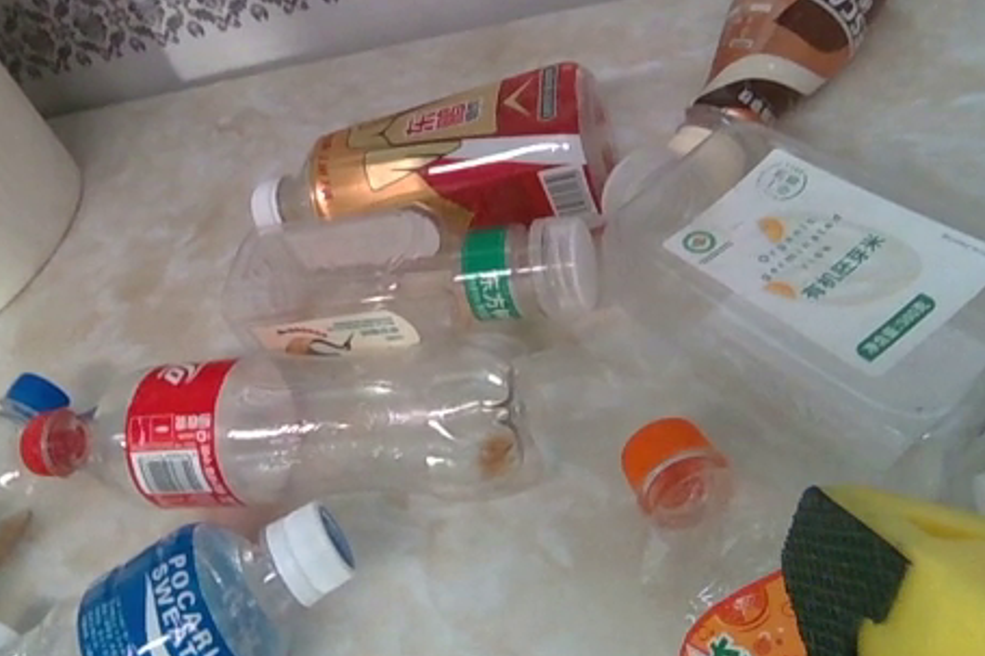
### Should a rope on the orange-label bottle seen at (750, 644) be pulled leftwards to centre it in the frame?
yes

### Suppose the picture is reflected across a vertical line. Would the red-label bottle seen at (304, 429) then sit to the left or right of the red-and-gold bottle seen at (457, 161)?
right

### If the blue-label bottle seen at (167, 620) were pushed directly toward the centre of the photo, which way would it move in the image, right or left?
right

### Would pulling the blue-label bottle seen at (167, 620) to the left bring it closer to the centre of the photo?
no

### Going left to right through the image, is the orange-label bottle seen at (750, 644) the first of the red-label bottle seen at (304, 429) and the orange-label bottle seen at (750, 644) you would count?
no

